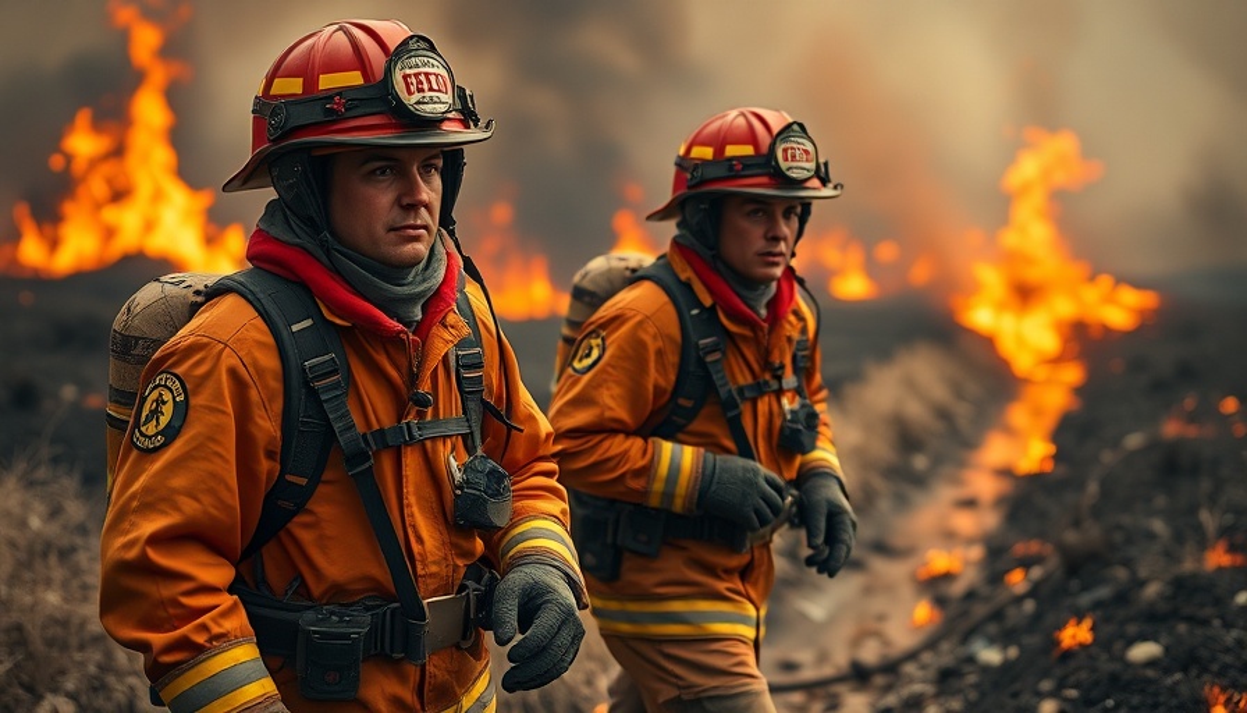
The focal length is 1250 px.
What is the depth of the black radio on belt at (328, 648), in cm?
260.4
